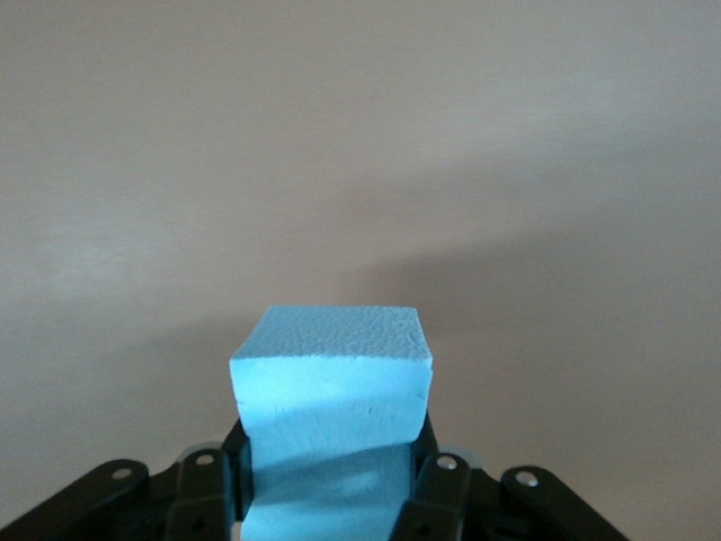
Operator: Is the point at [320, 171] more remote from the camera than the blue block at pixel [332, 388]? Answer yes or no.
Robot: yes
Operator: Need the farther of the point at [107, 371] and the point at [352, 366] from the camera.
Robot: It would be the point at [107, 371].
Operator: Between the point at [352, 366] and the blue block at pixel [332, 388], what's the distance?
Robot: Estimated: 0.3 inches.
Operator: From this vantage point, how far off is the point at [161, 342]?
Robot: 11.3 inches from the camera.
Operator: Given the point at [407, 320] and the point at [136, 159], return the one closer to the camera.
Robot: the point at [407, 320]
Operator: Any idea how far the point at [320, 171] is from the point at [161, 342]?
Robot: ~6.0 inches
Operator: How far do you reckon the point at [107, 371] is from the point at [407, 320]?
Robot: Looks like 9.1 inches.
Operator: How far into the scene is the point at [212, 173], counting from the camera?
Robot: That's 11.0 inches.
